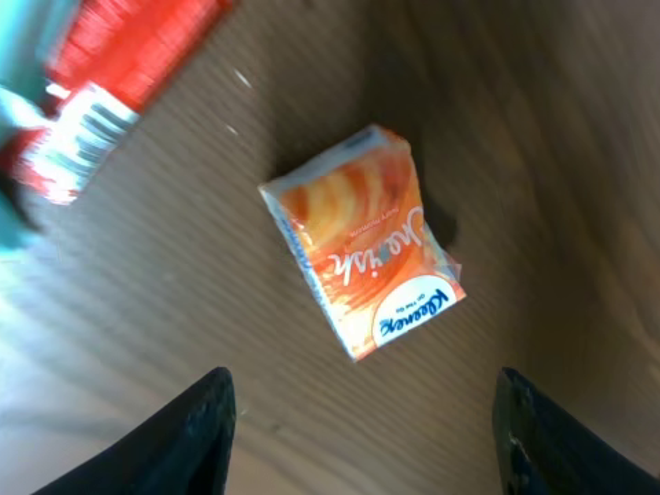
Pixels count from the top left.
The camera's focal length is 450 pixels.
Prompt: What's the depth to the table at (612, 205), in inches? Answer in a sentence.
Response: In this image, the depth of the table at (612, 205) is roughly 9.1 in.

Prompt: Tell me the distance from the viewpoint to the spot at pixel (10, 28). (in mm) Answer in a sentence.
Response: The estimated depth of the spot at pixel (10, 28) from the camera is 118 mm.

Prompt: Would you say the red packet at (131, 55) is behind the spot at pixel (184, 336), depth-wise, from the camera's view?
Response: No.

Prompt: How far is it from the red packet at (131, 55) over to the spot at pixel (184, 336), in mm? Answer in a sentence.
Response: A string stretched from the red packet at (131, 55) to the spot at pixel (184, 336) would measure 100 mm.

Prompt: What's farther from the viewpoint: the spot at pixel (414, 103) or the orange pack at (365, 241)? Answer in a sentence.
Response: From the camera's viewpoint, the farther of the spot at pixel (414, 103) and the orange pack at (365, 241) is the spot at pixel (414, 103).

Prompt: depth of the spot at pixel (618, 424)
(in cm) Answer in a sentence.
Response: Looking through the camera, the spot at pixel (618, 424) is about 29.0 cm away.

